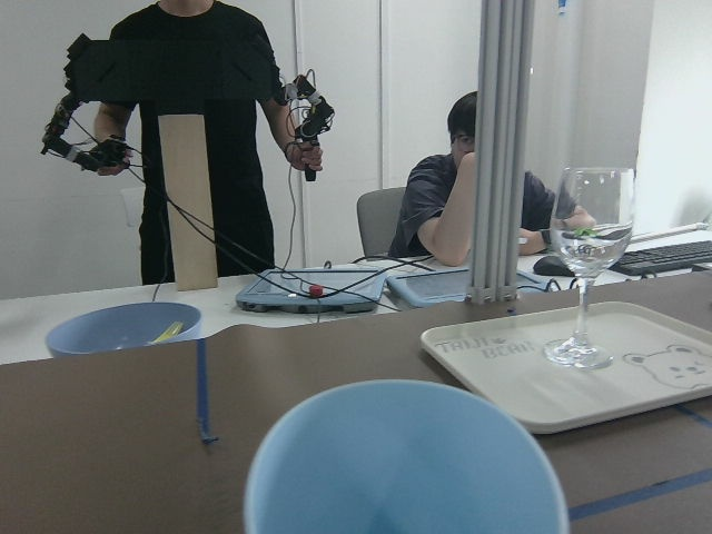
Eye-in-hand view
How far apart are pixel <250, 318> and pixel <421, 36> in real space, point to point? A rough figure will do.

2.05 m

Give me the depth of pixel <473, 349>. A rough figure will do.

0.58 m

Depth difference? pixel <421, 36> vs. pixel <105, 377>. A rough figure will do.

2.00 m

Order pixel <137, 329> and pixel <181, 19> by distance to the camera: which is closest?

pixel <137, 329>

